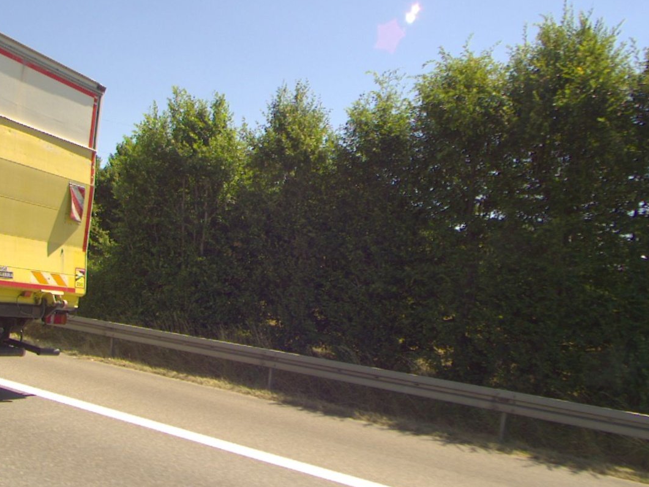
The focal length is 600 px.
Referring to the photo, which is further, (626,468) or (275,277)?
(275,277)

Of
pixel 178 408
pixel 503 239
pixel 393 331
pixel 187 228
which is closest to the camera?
pixel 178 408

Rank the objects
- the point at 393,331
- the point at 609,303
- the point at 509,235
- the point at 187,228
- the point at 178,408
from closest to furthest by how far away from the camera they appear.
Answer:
1. the point at 178,408
2. the point at 609,303
3. the point at 509,235
4. the point at 393,331
5. the point at 187,228

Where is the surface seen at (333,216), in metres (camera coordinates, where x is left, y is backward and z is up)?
(-0.18, -13.40, 0.55)

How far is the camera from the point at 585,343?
1083 centimetres

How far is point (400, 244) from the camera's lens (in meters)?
12.9

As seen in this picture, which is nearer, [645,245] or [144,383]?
[144,383]

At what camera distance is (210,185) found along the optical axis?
46.9 ft

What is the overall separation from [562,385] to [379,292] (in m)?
3.81

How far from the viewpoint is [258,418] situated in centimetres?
813

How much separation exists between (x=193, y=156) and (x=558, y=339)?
29.9 ft

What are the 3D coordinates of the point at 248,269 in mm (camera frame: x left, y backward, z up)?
(1960, -15302, -629)

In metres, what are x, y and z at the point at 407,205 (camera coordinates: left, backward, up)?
(-1.81, -13.79, 0.79)

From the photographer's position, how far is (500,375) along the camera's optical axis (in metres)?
11.3

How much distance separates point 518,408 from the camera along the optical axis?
882 centimetres

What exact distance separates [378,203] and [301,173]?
182cm

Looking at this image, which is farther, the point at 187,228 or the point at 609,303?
the point at 187,228

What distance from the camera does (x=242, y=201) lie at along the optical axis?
1478cm

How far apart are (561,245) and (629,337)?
72.5 inches

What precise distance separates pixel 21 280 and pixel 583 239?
9384 mm

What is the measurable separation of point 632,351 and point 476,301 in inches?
131

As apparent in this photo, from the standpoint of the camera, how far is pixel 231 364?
521 inches

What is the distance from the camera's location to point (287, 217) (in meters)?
14.0
